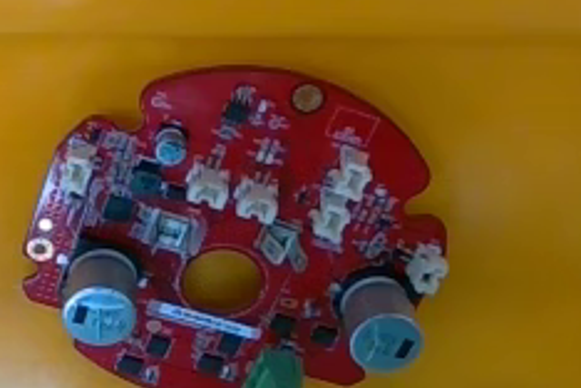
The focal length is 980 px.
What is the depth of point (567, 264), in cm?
23.4
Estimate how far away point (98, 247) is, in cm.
21.9
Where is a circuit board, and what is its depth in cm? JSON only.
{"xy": [309, 185], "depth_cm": 21.1}
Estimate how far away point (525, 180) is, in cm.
22.6
